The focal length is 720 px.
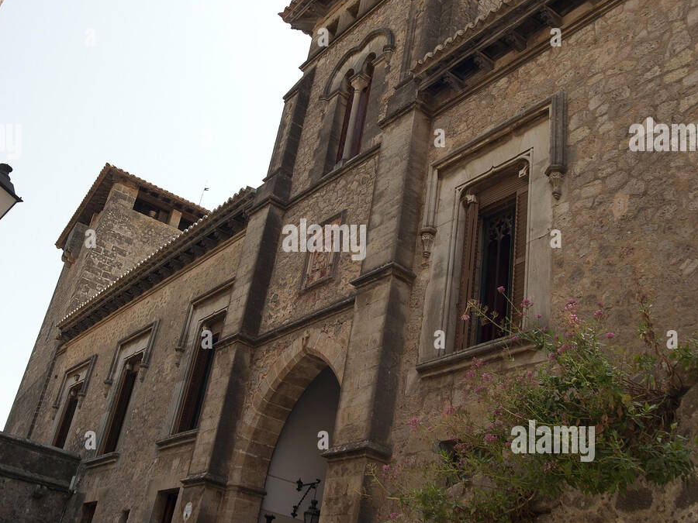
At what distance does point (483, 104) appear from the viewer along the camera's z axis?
9.43 m

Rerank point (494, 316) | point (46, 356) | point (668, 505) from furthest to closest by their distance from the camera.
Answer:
point (46, 356) → point (494, 316) → point (668, 505)

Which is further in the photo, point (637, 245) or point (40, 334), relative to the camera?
point (40, 334)

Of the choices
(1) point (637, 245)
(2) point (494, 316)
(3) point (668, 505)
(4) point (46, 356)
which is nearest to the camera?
(3) point (668, 505)

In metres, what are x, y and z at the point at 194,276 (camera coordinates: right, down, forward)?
(-3.33, 0.34, 15.41)

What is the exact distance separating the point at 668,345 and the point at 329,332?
4.84m

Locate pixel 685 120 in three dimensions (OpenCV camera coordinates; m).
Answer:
(3.07, -1.29, 6.73)

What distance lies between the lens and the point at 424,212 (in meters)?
9.26

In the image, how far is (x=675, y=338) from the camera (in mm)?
5781

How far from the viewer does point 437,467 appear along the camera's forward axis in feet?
19.4

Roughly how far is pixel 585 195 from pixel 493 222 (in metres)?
1.64

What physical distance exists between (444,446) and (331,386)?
453 cm

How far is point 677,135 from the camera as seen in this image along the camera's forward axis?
6.73 m

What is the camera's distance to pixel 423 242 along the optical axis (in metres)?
8.99

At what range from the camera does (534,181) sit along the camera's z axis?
316 inches

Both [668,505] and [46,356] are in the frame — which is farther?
[46,356]

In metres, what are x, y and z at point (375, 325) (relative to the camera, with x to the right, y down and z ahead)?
(0.31, 0.76, 8.53)

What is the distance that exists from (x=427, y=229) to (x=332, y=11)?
7.78 m

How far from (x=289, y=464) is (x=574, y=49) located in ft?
22.7

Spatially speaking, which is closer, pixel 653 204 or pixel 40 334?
pixel 653 204

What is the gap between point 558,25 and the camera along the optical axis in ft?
28.7

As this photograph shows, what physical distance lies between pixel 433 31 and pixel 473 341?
5.61 metres

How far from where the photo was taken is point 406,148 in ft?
32.3
